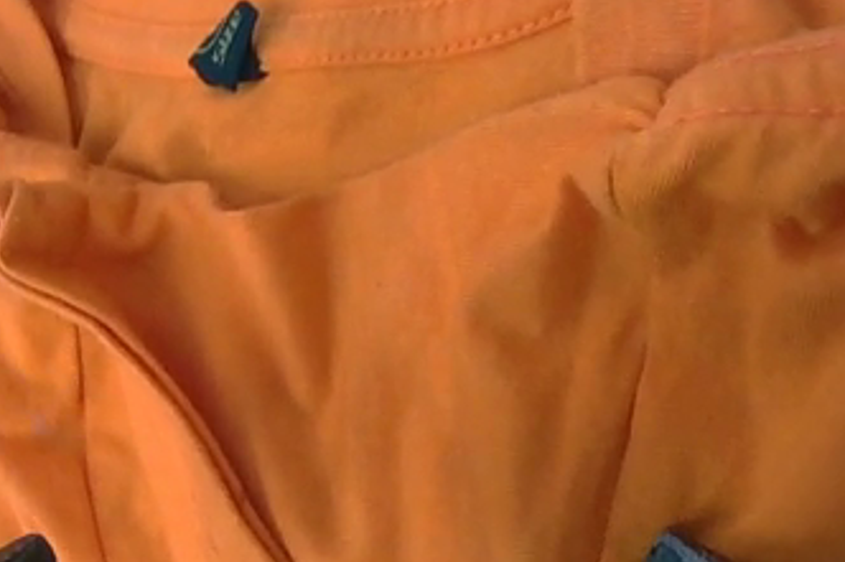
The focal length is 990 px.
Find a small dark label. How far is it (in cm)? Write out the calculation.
Position in the image: (227, 59)
Edges: (215, 32), (264, 75)
Apparent span = √((264 - 215)² + (75 - 32)²) = 65 px
Real span ≈ 1.3 cm
Distance from the camera = focal length × real span / apparent span = 990 × 1.3 / 65 = 19.8 cm
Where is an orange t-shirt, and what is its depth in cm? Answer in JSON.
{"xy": [629, 204], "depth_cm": 13.6}
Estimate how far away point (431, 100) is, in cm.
16.9
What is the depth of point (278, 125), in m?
0.188
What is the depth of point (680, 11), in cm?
13.6
